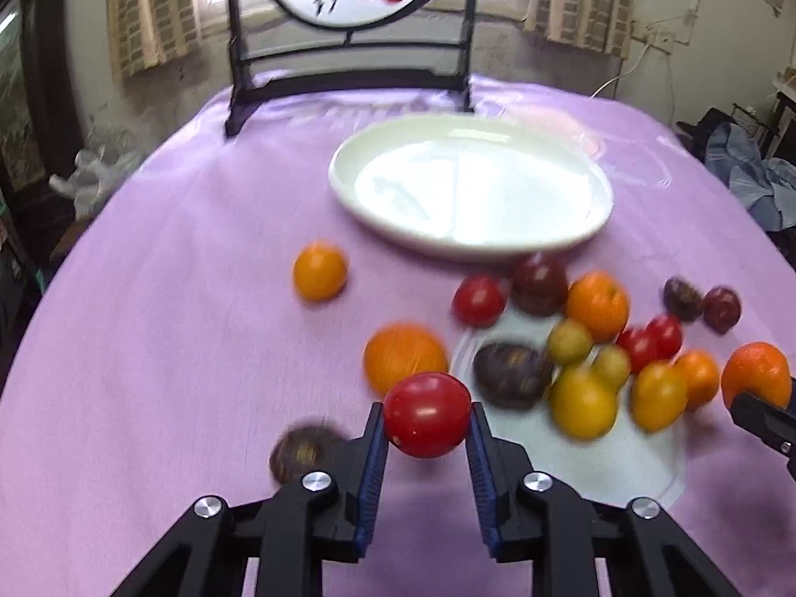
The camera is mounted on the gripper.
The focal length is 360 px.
[request] Does the red tomato near (426,413) measure wider than 1.7cm across?
a: No
b: Yes
[reply] b
[request] Compare the depth of the white plate near (589,227) and the dark fruit near (302,453). Which is farther?
a: the white plate
b: the dark fruit
[reply] a
[request] Seen from the camera, which is farther off, the black-framed round painted screen near (352,22) or the lone orange near (320,271)?
a: the black-framed round painted screen
b: the lone orange
[reply] a
